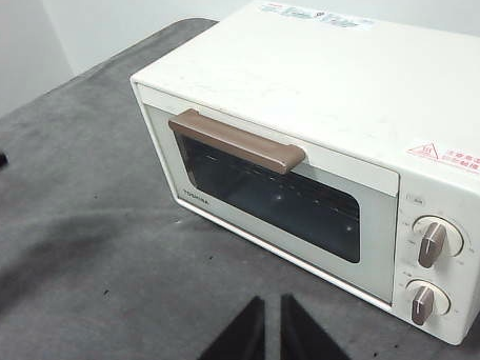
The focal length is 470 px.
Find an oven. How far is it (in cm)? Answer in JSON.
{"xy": [367, 83], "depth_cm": 40.7}
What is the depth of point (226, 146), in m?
0.403
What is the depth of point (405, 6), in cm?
75.4
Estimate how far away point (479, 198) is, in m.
0.300
